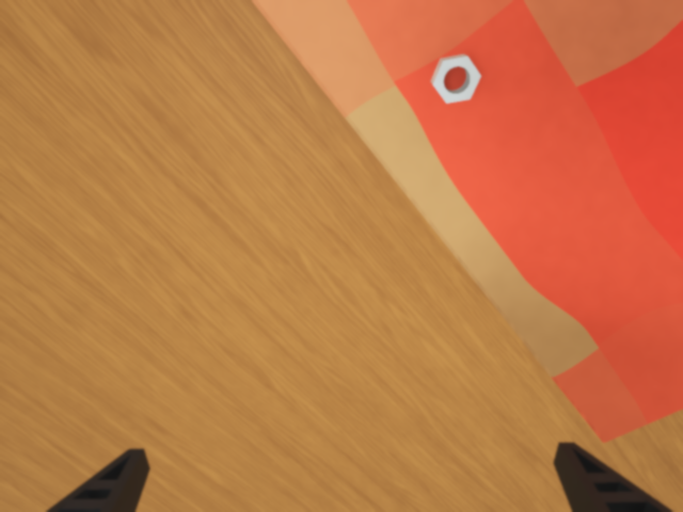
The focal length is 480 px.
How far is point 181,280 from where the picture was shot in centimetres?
104.3

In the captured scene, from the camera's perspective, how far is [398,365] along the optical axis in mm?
1126

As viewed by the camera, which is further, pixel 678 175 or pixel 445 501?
pixel 445 501

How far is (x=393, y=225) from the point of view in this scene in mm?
959

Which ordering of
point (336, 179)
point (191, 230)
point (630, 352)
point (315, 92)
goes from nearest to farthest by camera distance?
point (630, 352) → point (315, 92) → point (336, 179) → point (191, 230)

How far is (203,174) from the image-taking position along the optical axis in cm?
92.7

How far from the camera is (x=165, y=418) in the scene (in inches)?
49.01

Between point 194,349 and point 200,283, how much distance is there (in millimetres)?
186

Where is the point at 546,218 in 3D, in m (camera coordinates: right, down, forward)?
(0.094, -0.017, 0.222)

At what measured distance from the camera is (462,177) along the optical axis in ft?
0.705

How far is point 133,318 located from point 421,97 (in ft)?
3.447

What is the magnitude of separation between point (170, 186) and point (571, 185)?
0.855m

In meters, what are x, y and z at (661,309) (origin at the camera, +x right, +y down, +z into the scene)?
(0.160, 0.027, 0.242)

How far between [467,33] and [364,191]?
742 mm

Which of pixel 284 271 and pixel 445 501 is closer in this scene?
pixel 284 271

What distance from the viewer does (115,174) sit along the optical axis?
93.6 cm

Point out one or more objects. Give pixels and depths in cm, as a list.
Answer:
- nut (469, 83): 18.9 cm

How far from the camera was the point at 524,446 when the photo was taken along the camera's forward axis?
1231 millimetres
